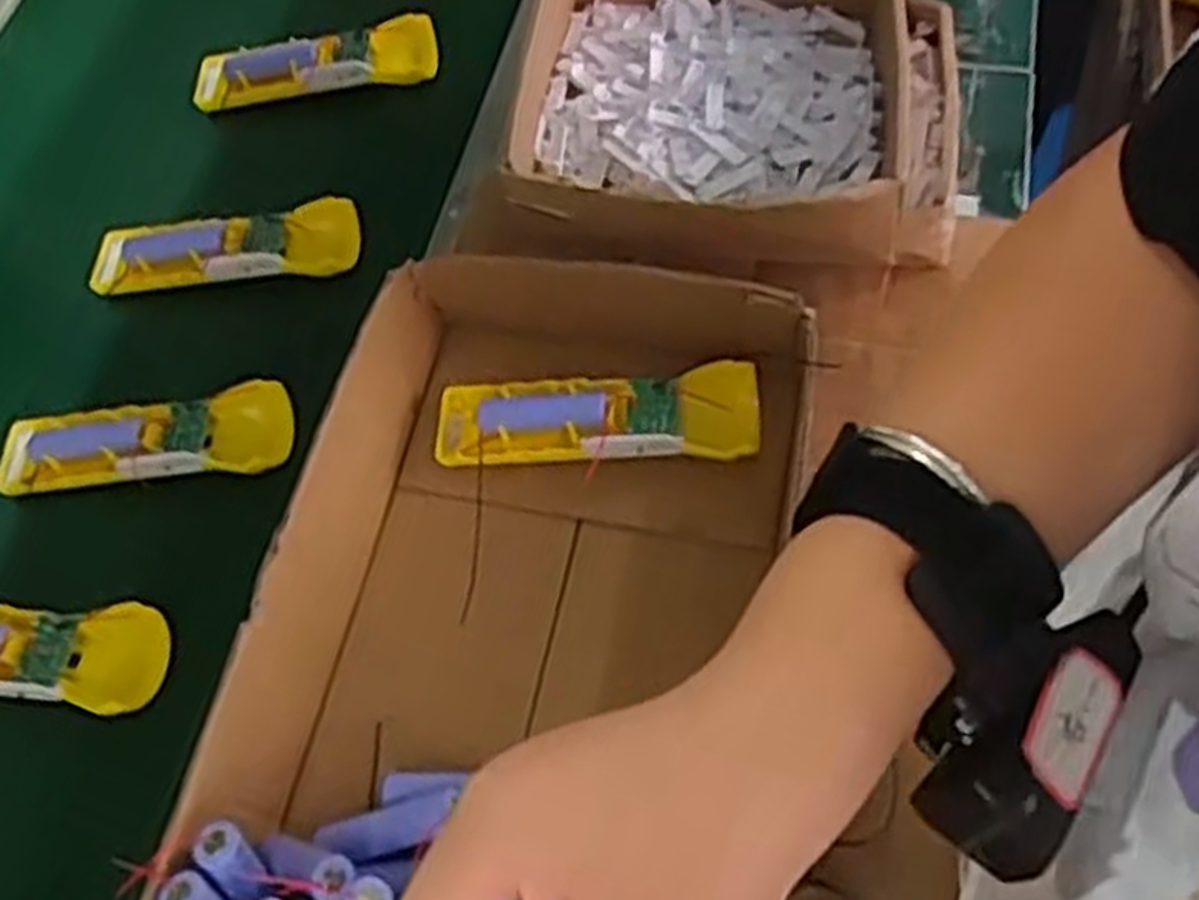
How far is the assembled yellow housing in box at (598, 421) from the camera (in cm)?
60.7
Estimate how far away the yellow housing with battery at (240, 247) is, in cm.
73.1
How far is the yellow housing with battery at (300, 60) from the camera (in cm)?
81.4
